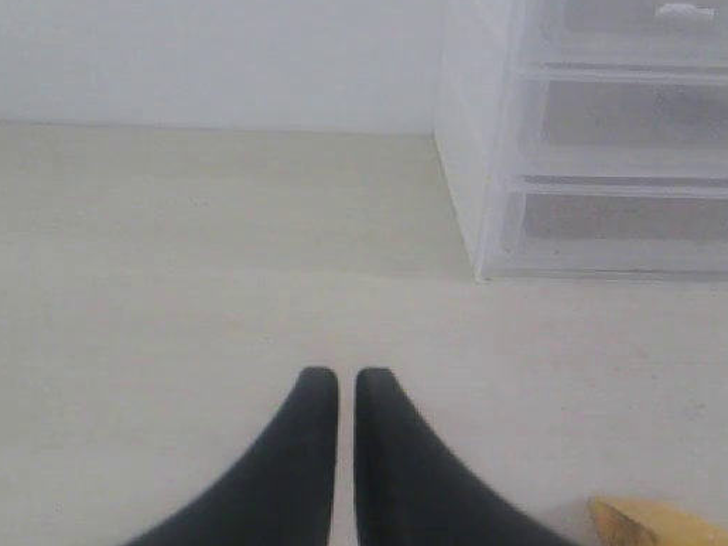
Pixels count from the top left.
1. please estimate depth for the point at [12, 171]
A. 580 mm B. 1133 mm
A. 580 mm
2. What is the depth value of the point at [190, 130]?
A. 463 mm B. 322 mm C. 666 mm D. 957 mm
C. 666 mm
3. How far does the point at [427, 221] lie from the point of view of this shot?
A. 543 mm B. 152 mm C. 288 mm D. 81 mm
A. 543 mm
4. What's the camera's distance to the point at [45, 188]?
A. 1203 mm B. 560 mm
B. 560 mm
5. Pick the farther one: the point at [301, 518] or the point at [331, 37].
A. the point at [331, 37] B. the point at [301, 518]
A. the point at [331, 37]
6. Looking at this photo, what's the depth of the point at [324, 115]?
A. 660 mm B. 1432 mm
A. 660 mm
